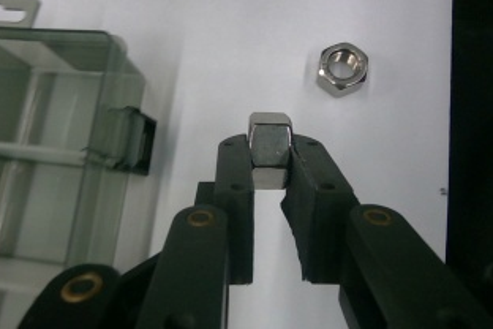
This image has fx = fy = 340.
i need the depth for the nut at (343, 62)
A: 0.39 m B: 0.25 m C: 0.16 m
C
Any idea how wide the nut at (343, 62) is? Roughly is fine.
0.02 m
